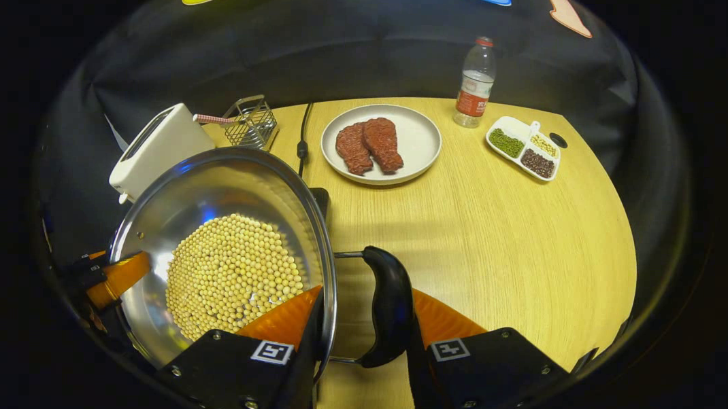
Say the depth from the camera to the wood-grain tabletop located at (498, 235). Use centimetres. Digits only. 26.8
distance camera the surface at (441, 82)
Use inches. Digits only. 17.0
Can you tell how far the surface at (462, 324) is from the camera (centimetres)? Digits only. 8.4
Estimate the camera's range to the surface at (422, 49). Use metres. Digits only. 0.354
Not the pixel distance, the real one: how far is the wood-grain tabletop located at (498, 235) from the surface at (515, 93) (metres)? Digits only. 0.464
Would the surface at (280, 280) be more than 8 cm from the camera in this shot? yes
